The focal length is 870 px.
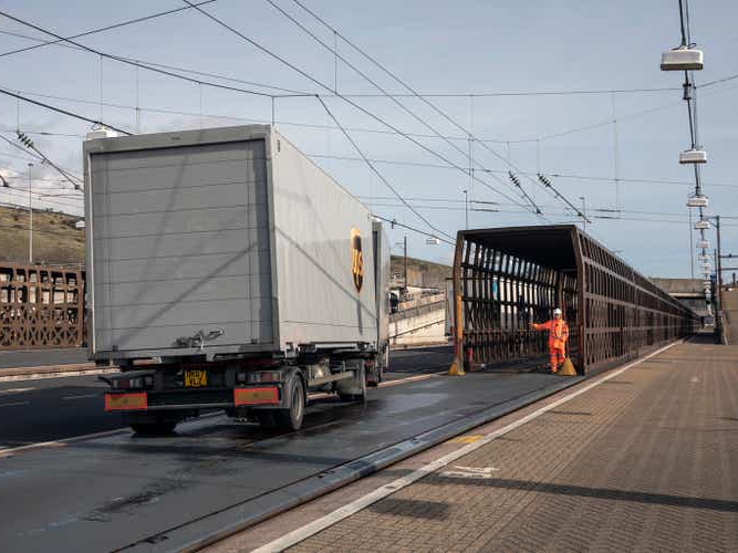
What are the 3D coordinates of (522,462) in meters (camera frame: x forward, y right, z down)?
(9.17, 1.62, 1.96)

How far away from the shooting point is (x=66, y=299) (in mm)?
51175

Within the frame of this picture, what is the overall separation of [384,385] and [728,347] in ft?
112

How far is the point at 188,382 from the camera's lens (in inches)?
441

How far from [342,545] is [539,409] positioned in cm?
931

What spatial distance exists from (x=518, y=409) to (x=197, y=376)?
239 inches

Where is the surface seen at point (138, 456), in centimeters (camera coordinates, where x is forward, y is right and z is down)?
(999, -262, 204)

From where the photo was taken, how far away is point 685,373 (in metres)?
25.1

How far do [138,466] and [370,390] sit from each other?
1079cm

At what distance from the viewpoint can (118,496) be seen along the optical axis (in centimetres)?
758

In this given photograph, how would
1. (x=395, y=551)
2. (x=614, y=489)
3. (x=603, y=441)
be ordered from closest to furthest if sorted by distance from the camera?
(x=395, y=551) → (x=614, y=489) → (x=603, y=441)

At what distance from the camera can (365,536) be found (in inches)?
241

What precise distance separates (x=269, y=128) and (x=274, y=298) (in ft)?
6.76

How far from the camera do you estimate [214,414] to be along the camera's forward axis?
610 inches

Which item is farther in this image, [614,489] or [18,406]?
[18,406]

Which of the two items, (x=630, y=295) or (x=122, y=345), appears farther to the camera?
(x=630, y=295)

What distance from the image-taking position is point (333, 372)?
14967 millimetres

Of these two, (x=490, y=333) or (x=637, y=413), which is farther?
(x=490, y=333)

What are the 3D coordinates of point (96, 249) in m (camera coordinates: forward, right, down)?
(11.04, -3.42, -0.34)

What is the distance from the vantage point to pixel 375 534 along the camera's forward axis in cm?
617

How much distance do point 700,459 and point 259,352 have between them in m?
5.16

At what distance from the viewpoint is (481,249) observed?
27.4m

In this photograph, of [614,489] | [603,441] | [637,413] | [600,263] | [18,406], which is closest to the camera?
[614,489]
